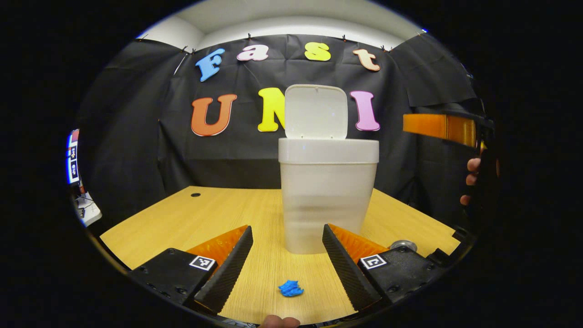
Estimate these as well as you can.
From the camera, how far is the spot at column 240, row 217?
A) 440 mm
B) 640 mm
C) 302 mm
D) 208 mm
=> A
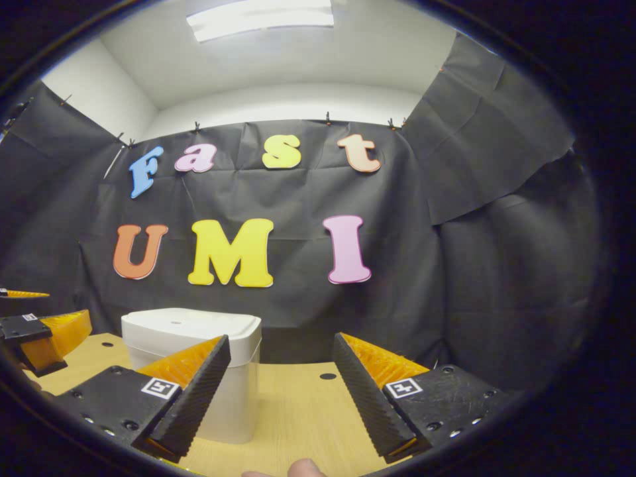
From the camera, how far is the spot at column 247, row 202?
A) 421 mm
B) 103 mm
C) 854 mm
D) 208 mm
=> C
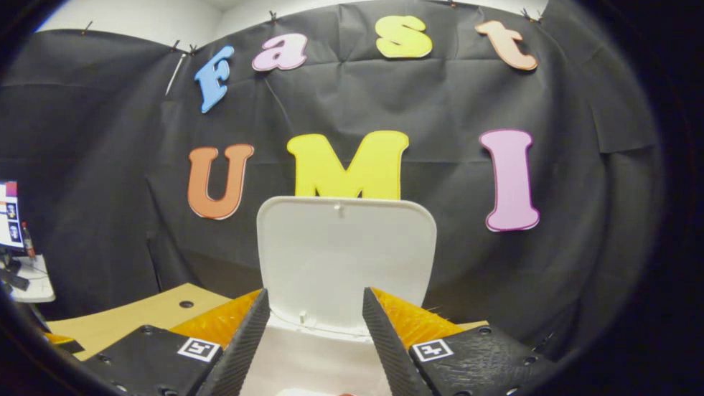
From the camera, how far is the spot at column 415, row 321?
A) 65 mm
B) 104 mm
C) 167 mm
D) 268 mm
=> B
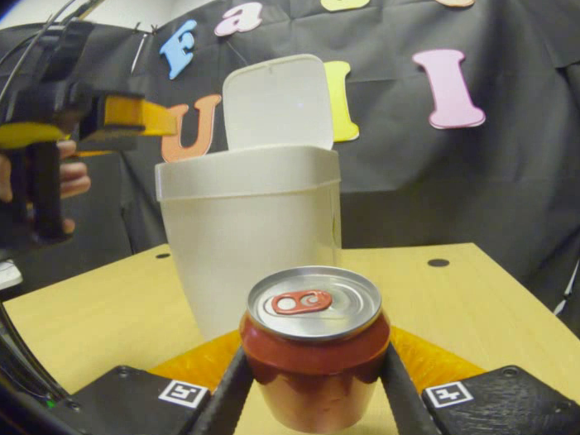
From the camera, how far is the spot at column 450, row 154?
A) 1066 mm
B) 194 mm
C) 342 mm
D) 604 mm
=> D
